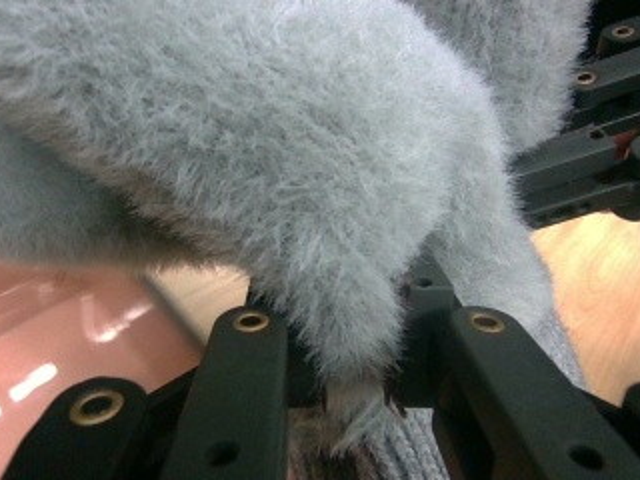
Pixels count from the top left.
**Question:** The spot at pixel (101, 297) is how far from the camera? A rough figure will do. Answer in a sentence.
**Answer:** It's about 264 mm away.

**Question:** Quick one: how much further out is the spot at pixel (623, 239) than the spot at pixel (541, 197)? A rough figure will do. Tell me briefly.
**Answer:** Approximately 369 mm.

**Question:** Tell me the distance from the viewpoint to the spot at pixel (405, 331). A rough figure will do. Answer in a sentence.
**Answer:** The spot at pixel (405, 331) sits about 84 mm away.

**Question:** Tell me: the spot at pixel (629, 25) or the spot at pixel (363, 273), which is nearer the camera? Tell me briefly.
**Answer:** The spot at pixel (363, 273).

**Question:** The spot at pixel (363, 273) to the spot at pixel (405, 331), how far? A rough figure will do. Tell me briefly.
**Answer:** Somewhere around 15 mm.

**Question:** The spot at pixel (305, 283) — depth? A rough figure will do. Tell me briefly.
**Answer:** Close to 79 mm.

